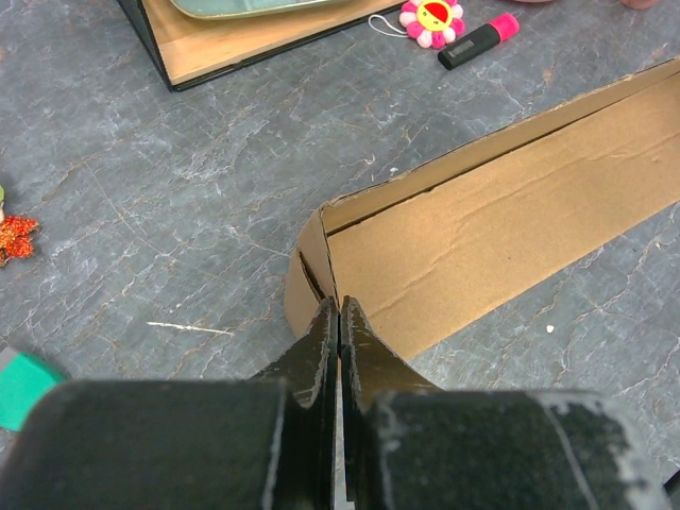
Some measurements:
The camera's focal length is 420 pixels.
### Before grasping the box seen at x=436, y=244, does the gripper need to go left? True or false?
false

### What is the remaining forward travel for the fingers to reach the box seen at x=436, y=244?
4.6 cm

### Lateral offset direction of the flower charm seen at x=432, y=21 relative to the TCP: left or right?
right

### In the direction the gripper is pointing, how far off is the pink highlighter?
40.8 cm

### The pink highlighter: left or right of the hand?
right

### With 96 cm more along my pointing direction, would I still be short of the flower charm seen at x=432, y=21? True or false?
false

